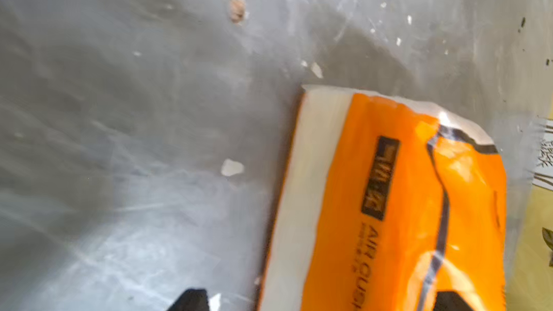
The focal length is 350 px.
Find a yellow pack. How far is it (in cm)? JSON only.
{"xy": [389, 225], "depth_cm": 12.0}
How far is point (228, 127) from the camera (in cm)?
13.7
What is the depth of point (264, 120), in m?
0.149
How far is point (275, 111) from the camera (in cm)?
15.3
